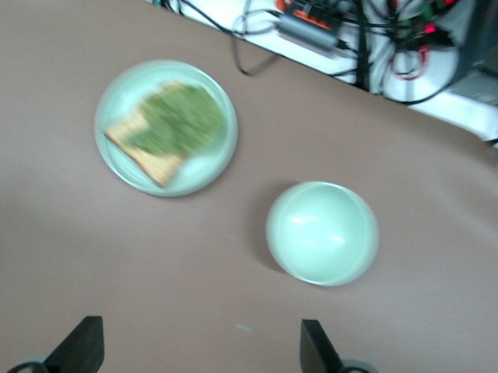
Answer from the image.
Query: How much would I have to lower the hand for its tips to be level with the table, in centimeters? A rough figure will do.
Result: 33 cm
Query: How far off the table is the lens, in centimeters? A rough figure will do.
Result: 50 cm
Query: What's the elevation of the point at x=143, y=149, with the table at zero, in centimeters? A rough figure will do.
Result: 3 cm
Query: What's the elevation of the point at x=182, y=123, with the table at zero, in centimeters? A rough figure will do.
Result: 3 cm
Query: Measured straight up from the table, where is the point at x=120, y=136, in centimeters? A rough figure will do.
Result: 3 cm
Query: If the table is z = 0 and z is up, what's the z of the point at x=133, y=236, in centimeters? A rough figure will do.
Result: 0 cm
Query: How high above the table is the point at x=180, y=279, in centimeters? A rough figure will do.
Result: 0 cm
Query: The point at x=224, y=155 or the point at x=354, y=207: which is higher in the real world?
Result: the point at x=354, y=207
